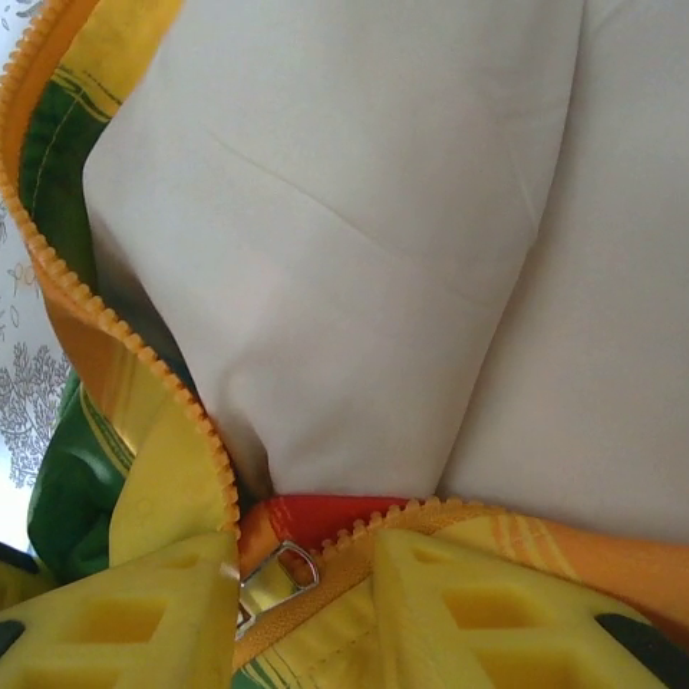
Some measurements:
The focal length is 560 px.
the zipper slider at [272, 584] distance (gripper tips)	8 millimeters
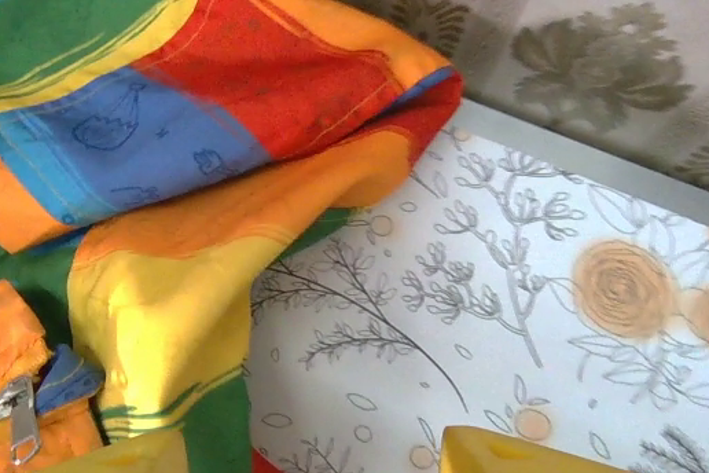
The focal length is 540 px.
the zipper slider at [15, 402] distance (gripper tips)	99 millimeters
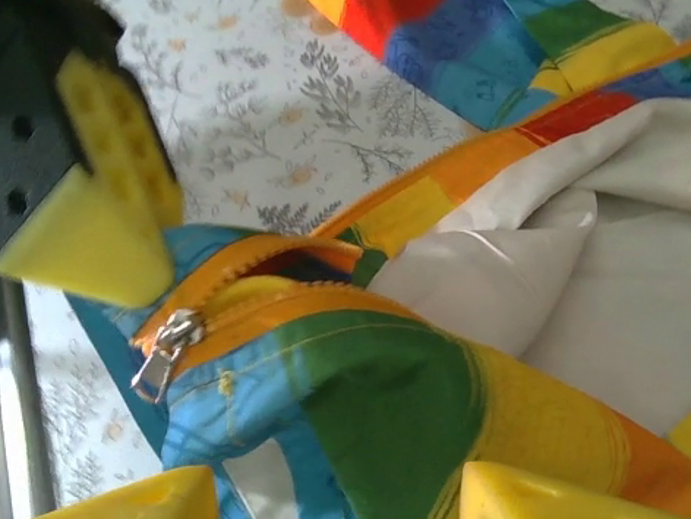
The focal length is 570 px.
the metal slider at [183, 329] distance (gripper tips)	71 millimeters
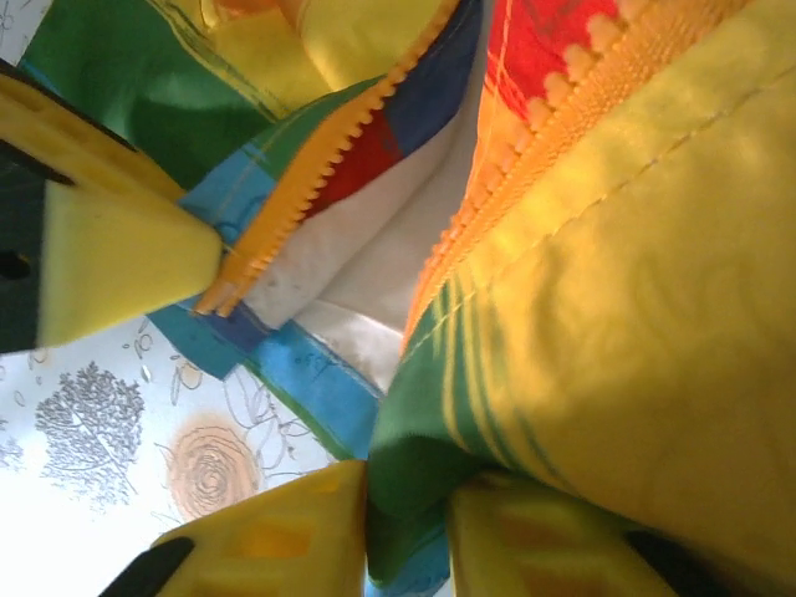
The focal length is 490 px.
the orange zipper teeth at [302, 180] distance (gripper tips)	69 millimeters
